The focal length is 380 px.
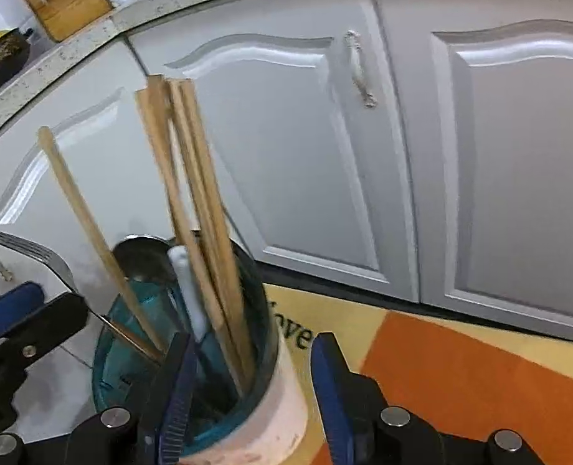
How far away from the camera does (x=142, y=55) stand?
60.6cm

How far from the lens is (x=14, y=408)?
9.5cm

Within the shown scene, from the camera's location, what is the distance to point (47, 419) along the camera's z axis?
1.851ft

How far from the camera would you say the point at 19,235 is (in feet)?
1.631

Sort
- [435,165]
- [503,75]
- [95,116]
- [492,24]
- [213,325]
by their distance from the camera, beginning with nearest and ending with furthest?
[213,325]
[492,24]
[503,75]
[435,165]
[95,116]

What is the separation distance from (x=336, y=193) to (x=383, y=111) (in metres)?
0.210

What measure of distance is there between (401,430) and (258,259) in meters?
0.947

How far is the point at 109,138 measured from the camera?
612 millimetres

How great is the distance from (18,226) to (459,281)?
2.547 feet

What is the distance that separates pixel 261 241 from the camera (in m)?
0.943

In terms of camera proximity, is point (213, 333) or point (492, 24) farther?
point (492, 24)

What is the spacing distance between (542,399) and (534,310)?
0.500 metres

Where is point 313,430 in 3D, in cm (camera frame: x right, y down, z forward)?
(2.3, 14.5, 25.5)

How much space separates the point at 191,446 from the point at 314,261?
2.393ft

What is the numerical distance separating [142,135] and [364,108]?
0.415 metres

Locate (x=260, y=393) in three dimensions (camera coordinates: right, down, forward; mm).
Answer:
(-11, 74, 166)

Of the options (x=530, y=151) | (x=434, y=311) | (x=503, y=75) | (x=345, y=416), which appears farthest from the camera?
(x=434, y=311)

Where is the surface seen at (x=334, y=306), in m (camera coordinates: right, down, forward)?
(0.042, 0.064, 0.326)

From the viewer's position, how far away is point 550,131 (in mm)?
373

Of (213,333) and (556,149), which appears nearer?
(213,333)

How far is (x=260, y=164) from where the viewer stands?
0.714 m

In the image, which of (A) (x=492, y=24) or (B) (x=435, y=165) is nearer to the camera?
(A) (x=492, y=24)

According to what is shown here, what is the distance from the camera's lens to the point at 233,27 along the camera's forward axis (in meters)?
0.486
